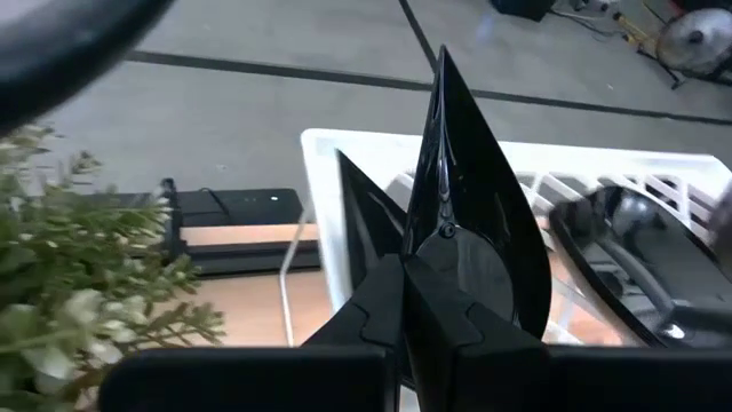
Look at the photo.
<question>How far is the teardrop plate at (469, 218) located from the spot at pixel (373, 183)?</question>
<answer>0.05 metres.</answer>
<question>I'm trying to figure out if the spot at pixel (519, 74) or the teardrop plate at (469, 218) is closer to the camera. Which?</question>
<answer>The teardrop plate at (469, 218).</answer>
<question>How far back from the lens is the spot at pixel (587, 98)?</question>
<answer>2.67 metres.</answer>
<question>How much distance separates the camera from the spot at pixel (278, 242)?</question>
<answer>0.31 metres.</answer>
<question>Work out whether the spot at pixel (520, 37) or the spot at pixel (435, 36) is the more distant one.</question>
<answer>The spot at pixel (520, 37).</answer>
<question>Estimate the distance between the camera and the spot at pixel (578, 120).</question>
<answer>2.44 metres.</answer>
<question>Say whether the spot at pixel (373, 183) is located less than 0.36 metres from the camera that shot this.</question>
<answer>Yep.</answer>
